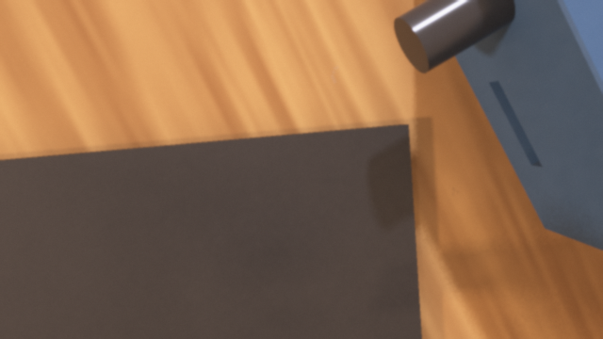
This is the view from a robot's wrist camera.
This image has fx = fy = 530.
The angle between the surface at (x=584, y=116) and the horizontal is 90°.
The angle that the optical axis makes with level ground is 82°.
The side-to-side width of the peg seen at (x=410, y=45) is 1 centimetre.
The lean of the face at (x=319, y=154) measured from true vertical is 90°.
